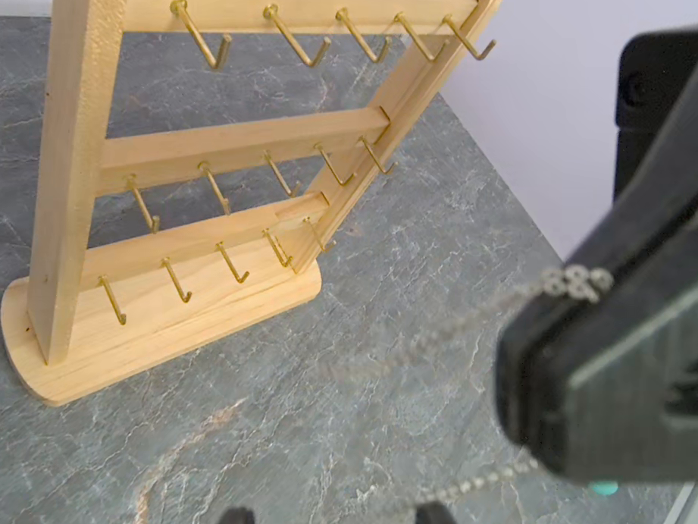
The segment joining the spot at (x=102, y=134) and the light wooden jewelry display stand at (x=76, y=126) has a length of 12mm.
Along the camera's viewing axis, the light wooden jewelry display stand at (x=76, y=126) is 183mm out.
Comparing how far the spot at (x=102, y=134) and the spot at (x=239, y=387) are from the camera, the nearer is the spot at (x=102, y=134).
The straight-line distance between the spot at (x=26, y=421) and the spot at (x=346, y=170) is 268mm.
